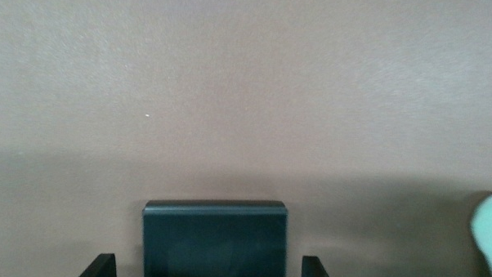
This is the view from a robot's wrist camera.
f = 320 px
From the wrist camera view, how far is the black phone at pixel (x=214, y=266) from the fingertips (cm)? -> 0.5 centimeters.
